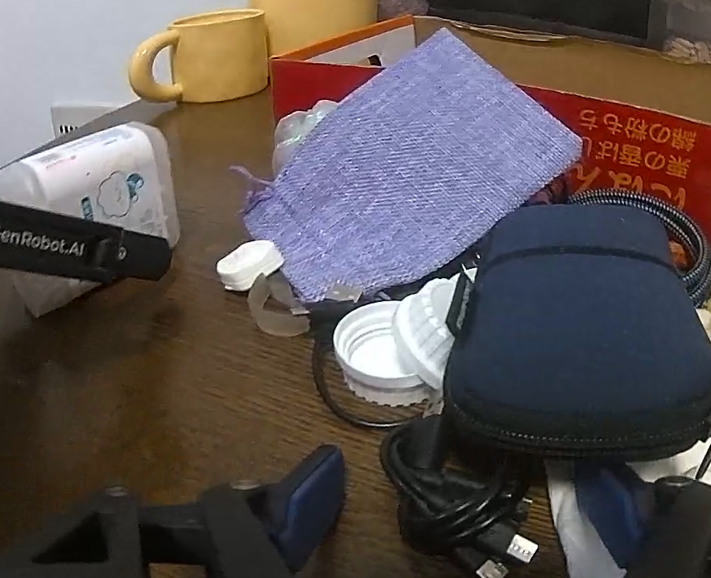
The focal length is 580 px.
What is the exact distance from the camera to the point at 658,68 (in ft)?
1.375

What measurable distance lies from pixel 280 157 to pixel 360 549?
0.653ft

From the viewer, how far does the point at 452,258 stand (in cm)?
24.8

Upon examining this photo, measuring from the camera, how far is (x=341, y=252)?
0.848ft

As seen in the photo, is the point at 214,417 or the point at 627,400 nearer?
the point at 627,400

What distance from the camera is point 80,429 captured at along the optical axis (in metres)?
0.190

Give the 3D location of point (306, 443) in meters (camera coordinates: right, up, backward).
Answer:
(-0.016, -0.049, -0.182)

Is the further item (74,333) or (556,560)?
(74,333)

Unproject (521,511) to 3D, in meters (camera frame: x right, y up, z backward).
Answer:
(0.041, -0.057, -0.138)

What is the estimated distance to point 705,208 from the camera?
0.259m

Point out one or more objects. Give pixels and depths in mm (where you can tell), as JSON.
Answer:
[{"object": "brown table", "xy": [148, 384], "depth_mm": 209}, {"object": "purple woven bag", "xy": [407, 173], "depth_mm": 261}, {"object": "navy zip pouch", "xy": [581, 329], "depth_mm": 131}, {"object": "open red box", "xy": [683, 156], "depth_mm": 251}, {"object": "coiled black cable", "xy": [454, 498]}]

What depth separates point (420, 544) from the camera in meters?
0.142

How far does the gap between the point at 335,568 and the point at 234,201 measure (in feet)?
0.771

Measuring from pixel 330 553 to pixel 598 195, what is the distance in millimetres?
218

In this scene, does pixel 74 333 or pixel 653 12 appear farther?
pixel 653 12

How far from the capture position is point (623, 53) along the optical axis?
427mm

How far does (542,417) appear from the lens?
11.4 cm

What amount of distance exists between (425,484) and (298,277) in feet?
0.404
